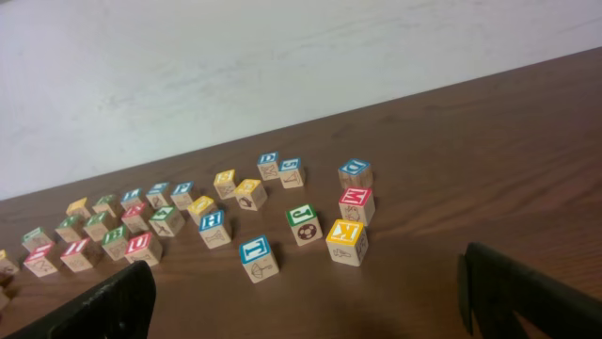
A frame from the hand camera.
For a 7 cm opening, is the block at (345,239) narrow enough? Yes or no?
Yes
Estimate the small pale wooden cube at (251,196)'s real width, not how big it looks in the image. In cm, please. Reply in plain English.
Edge to edge, the small pale wooden cube at (251,196) spans 4.1 cm.
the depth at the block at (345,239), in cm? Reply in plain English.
Along the camera's viewing axis, the block at (345,239) is 28.9 cm out.
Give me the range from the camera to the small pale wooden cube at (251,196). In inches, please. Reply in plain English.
The small pale wooden cube at (251,196) lies at roughly 15.9 in from the camera.
